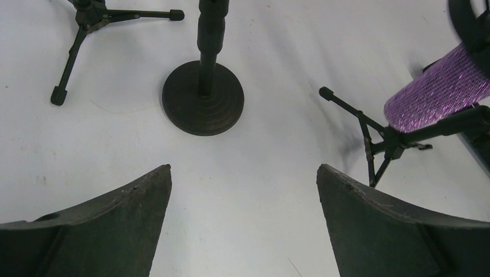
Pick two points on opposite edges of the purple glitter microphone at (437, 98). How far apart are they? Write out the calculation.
True span ≈ 3.7 cm
Opposite edges: (420, 76), (449, 114)
Apparent span = √((449 − 420)² + (114 − 76)²) = 48 px
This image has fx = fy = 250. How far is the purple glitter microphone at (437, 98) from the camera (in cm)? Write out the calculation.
Depth = focal length × true span / apparent span = 250 × 3.7 / 48 = 19.3 cm
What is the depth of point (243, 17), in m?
0.41
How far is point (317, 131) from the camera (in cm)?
36.7
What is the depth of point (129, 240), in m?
0.10
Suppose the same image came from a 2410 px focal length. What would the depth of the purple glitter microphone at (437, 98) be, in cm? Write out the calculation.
Depth = focal length × true span / apparent span = 2410 × 3.7 / 48 = 185.8 cm
